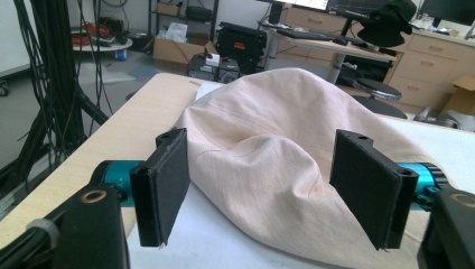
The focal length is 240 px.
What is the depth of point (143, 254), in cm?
15.0
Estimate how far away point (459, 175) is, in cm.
31.8
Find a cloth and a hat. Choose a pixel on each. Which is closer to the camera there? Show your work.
Cloth: pixel (262, 124), depth ≈ 25.7 cm
Hat: pixel (388, 22), depth ≈ 149.4 cm
Compare the depths: 25.7 < 149.4
Answer: cloth
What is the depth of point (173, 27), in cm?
246.8
